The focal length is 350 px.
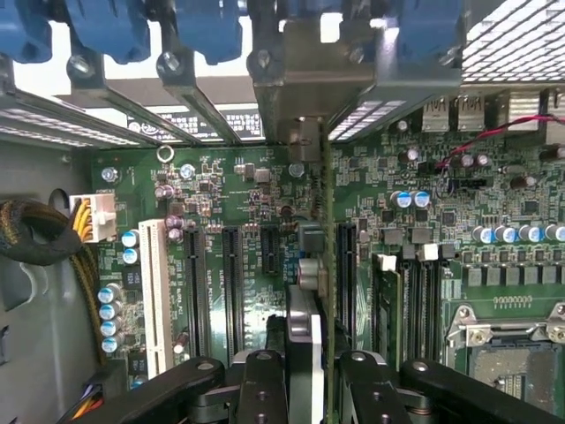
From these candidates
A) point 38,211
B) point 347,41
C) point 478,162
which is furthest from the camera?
point 478,162

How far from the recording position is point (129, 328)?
0.626ft

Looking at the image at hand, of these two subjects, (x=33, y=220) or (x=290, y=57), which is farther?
(x=33, y=220)

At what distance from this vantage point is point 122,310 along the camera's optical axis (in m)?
0.190

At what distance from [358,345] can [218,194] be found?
0.114 meters

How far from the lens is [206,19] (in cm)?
6.5

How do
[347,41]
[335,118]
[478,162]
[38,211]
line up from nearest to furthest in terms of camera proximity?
[347,41]
[335,118]
[38,211]
[478,162]

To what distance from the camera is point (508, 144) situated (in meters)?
0.186

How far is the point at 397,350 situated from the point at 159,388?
12.4 centimetres

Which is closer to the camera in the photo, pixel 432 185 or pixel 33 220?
pixel 33 220

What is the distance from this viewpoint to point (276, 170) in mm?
187

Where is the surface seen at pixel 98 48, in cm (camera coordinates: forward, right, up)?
(6.7, -3.6, 3.3)

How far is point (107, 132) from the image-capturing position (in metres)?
0.139

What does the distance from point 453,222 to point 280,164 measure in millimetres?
100

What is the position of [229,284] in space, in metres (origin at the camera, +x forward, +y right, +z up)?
(0.190, -0.029, -0.038)

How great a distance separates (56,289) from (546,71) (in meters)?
0.234

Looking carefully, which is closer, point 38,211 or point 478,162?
point 38,211

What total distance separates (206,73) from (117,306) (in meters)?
0.154

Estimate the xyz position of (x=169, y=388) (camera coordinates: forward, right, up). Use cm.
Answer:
(8.6, -2.8, -4.3)

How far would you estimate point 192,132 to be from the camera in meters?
0.187

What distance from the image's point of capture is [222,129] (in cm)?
14.2

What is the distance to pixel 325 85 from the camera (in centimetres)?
8.2

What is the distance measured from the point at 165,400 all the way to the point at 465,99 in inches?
7.02
